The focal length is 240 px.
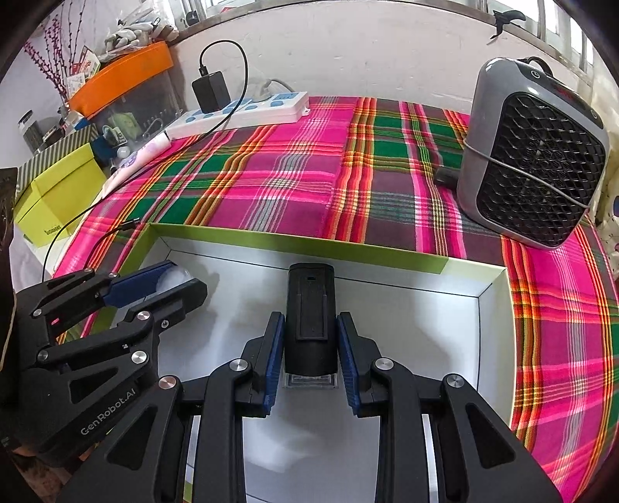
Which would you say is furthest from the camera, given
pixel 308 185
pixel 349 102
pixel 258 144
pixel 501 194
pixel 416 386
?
pixel 349 102

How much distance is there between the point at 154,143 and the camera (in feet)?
0.959

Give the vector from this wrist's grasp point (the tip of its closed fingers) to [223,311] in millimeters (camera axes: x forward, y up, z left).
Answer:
(13, 4, 55)

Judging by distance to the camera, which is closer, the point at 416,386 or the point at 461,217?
the point at 416,386

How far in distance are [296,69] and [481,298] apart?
478mm

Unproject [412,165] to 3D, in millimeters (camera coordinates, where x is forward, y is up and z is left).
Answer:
(202, 91, -101)

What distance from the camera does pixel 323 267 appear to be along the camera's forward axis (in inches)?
5.10

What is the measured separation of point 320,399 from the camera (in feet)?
0.351

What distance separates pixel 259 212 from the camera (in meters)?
0.188

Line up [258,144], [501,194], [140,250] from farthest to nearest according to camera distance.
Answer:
[258,144], [140,250], [501,194]

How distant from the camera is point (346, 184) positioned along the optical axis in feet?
0.638

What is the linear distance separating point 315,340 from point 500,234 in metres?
0.165

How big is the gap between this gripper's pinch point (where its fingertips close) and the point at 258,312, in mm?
33

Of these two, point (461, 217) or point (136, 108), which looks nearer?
point (461, 217)

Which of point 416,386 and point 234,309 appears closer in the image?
point 416,386

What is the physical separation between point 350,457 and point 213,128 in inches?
15.55

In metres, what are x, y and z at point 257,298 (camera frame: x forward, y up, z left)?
(0.145, -0.024, 0.032)

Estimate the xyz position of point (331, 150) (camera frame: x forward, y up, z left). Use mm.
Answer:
(230, 114, -24)

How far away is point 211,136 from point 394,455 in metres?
0.391

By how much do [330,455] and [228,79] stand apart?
0.606m

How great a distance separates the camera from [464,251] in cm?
14.4

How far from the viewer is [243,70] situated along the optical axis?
369 mm

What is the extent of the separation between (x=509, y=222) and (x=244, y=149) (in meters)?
0.279

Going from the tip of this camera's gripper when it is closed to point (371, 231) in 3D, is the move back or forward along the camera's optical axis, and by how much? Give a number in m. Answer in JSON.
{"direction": "forward", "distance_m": 0.034}

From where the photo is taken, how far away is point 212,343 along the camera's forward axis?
0.431 ft

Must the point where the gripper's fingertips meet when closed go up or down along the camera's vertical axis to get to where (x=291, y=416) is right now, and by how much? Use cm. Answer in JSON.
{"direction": "down", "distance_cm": 4.5}

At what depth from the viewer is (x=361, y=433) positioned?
0.094m
